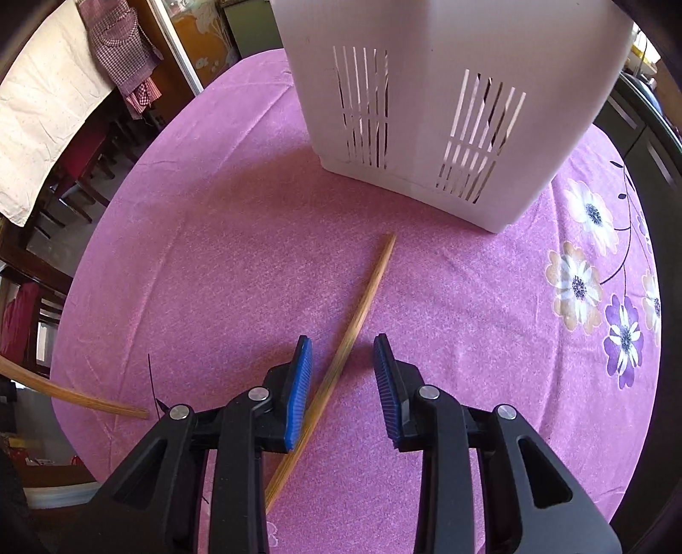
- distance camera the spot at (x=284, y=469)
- Approx. 0.110m.
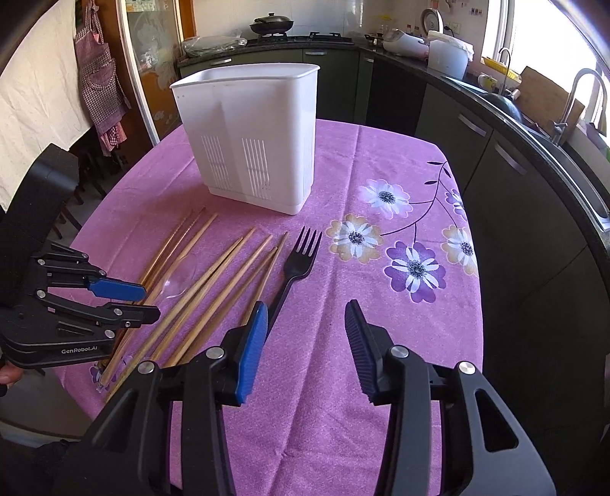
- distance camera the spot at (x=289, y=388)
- Approx. 0.164m.
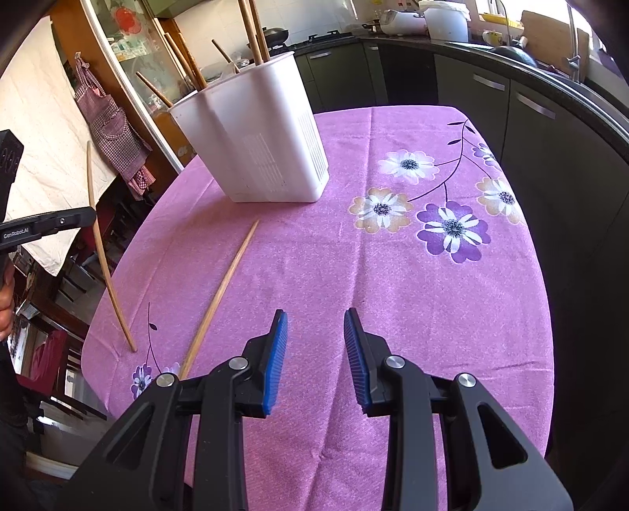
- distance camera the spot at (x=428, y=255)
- Approx. 0.186m.
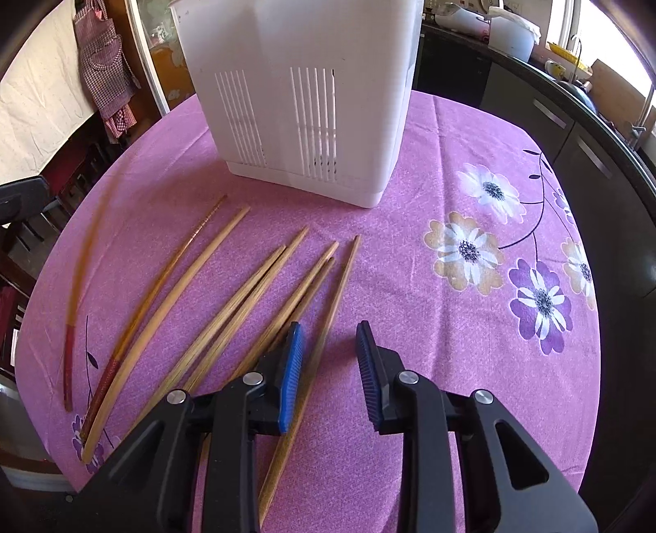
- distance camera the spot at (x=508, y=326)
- Approx. 0.124m.
